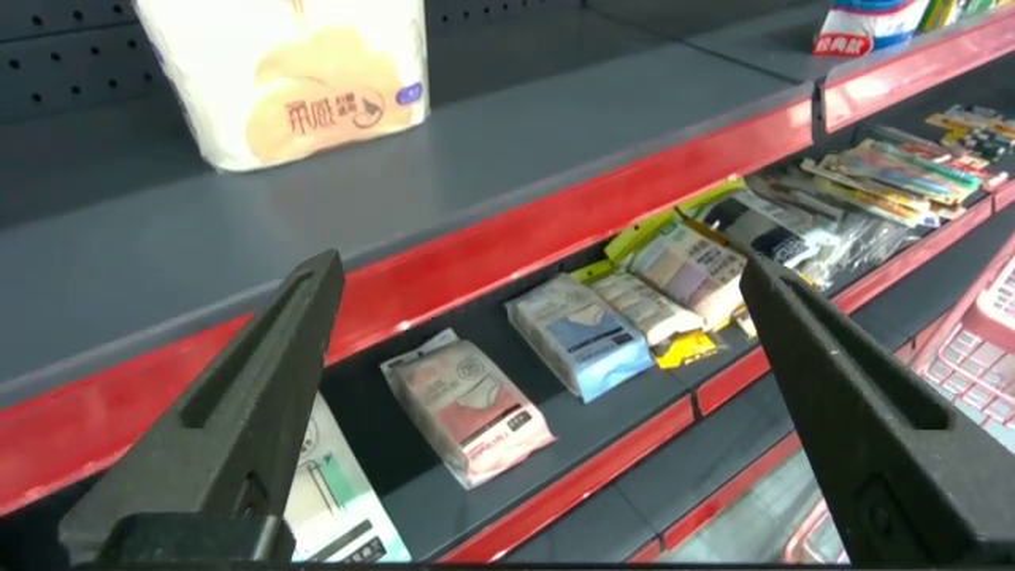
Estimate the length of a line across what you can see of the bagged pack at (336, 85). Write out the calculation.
Real size: about 15.6 cm
Edges: (175, 85), (425, 85)
Size in the image = 425 - 175 = 250 px
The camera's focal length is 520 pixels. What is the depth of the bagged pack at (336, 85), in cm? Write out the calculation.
Distance from the camera = focal length * real size / size in the image = 520 * 15.6 / 250 = 32.4 cm
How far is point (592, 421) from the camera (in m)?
0.69
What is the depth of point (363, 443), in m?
0.67
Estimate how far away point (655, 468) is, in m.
1.04
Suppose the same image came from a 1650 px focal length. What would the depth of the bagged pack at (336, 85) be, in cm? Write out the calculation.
Distance from the camera = focal length * real size / size in the image = 1650 * 15.6 / 250 = 103.0 cm
